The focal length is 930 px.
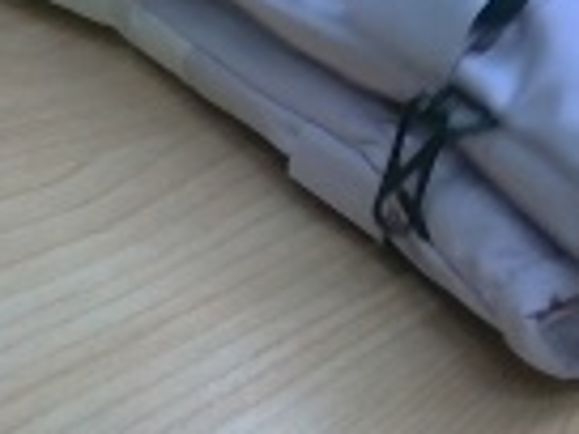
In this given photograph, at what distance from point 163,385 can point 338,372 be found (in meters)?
0.032

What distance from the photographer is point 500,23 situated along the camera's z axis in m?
0.161

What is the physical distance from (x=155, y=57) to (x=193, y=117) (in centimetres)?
2.2

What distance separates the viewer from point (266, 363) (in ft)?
0.555

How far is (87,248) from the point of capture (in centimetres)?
18.8

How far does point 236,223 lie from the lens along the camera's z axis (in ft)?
0.662

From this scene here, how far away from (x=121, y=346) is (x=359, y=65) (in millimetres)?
71

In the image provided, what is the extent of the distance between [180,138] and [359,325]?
0.071m

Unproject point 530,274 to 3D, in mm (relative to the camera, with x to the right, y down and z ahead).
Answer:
(41, 10, 157)

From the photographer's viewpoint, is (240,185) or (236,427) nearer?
(236,427)

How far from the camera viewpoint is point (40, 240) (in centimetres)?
18.8

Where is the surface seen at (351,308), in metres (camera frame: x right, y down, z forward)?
(0.012, 0.019, 0.185)

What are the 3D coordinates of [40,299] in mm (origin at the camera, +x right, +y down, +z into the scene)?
(-47, 16, 174)

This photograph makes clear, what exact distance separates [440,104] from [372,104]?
0.081ft

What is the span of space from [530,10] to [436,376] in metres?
0.068

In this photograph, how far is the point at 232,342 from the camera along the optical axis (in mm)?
173

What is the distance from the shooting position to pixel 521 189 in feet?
0.517

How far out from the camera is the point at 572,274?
0.508 ft

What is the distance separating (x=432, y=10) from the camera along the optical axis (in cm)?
16.4
